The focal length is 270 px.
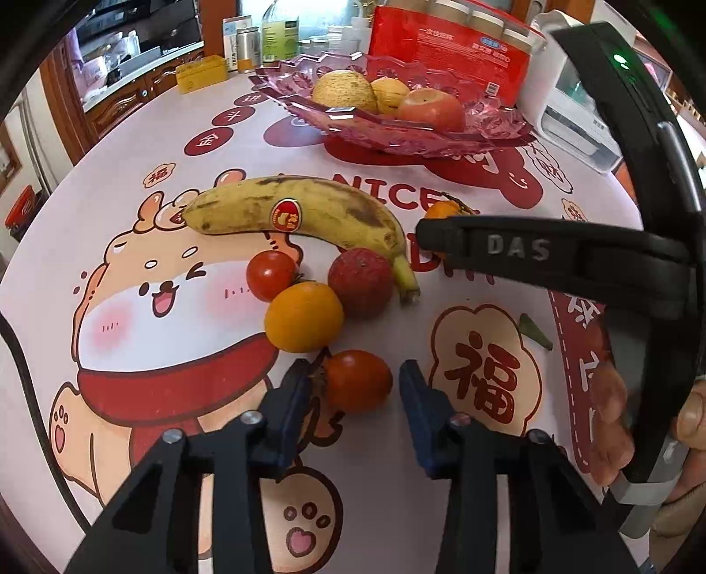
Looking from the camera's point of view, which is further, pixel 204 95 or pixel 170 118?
pixel 204 95

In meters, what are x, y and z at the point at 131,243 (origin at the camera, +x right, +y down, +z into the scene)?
(-0.166, -0.042, 0.152)

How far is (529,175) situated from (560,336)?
215mm

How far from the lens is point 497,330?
0.146 m

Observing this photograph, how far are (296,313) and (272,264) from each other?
0.031 metres

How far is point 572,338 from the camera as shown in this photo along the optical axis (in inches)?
5.82

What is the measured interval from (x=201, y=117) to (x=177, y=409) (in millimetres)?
345

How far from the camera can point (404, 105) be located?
193 mm

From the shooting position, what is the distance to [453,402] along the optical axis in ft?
0.405

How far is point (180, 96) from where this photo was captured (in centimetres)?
31.6

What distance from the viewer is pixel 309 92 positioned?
23.0cm

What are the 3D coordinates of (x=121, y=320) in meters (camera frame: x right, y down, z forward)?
(-0.143, 0.013, 0.124)

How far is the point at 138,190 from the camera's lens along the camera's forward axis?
0.180 metres

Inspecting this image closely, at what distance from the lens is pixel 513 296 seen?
0.523 ft

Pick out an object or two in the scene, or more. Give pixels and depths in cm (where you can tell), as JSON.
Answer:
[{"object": "yellow box", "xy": [201, 73]}, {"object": "dark red lychee-like fruit", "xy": [361, 283], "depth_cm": 12.4}, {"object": "red tomato", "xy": [358, 381], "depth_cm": 10.4}, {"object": "yellow tomato", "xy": [303, 317], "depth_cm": 11.1}, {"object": "green leaf", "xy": [535, 331], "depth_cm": 14.8}, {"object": "spotted banana", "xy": [300, 214], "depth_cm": 14.3}]

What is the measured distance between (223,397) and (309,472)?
0.053m

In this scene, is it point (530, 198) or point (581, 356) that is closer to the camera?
point (581, 356)

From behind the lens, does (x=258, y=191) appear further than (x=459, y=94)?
No
